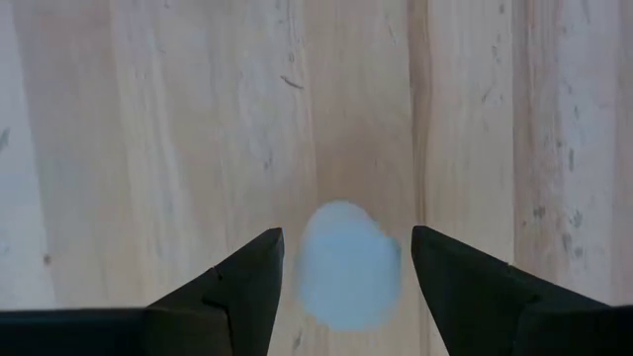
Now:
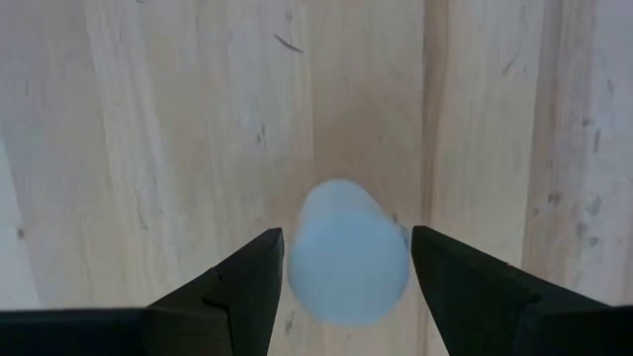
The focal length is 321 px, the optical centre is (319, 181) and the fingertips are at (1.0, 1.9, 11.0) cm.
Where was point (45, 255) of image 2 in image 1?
[67, 281]
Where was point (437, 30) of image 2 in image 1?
[421, 66]
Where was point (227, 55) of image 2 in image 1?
[238, 93]
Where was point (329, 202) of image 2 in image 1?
[331, 218]
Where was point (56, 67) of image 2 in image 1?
[87, 108]
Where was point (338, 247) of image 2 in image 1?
[338, 257]
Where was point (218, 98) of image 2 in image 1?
[229, 131]
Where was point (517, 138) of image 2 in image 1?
[500, 158]
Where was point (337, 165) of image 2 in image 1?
[338, 189]
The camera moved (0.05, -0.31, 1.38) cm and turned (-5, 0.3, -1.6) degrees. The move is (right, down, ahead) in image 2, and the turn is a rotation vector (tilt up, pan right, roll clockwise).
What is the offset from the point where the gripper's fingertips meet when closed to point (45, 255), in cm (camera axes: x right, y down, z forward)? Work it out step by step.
Same point in image 1: (67, 281)
Lens distortion: small
Corrected for the turn = (67, 281) rotated by (5, -0.3, 1.6) degrees = (68, 244)
Disparity in x = 68 - 45 = 23 px
Pixels from centre = 68 - 319 = -251 px
Depth = (focal length · move right - pixels from centre · move ahead) / disparity = (321 · 0.05 - (-251) · 1.38) / 23 = (16.05 - (-346.38)) / 23 = 362.43 / 23 = 15.8 cm
Right of the camera ≈ -13.7 cm
Down from the camera ≈ 3.7 cm
From the fingertips = (right, down, depth) - fingertips = (-13.7, 3.7, 15.8) - (1.0, 1.9, 11.0) = (-14.7, 1.8, 4.8) cm
Would the fingertips close on that exact spot? no
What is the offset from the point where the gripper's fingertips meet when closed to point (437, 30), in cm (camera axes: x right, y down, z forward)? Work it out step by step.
Same point in image 1: (421, 66)
Lens distortion: small
Corrected for the turn = (421, 66) rotated by (5, -0.3, 1.6) degrees = (426, 37)
Disparity in x = 426 - 437 = -11 px
Pixels from centre = 426 - 319 = 107 px
Depth = (focal length · move right - pixels from centre · move ahead) / disparity = (321 · 0.05 - 107 · 1.38) / (-11) = (16.05 - 147.66) / (-11) = -131.61 / (-11) = 12.0 cm
Right of the camera = (x - centre x) · depth / focal length = (437 - 319) · 12.0 / 321 = 4.4 cm
Down from the camera = (y - centre y) · depth / focal length = (30 - 181) · 12.0 / 321 = -5.6 cm
From the fingertips = (right, down, depth) - fingertips = (4.4, -5.6, 12.0) - (1.0, 1.9, 11.0) = (3.4, -7.5, 1.0) cm
Would the fingertips close on that exact spot? no
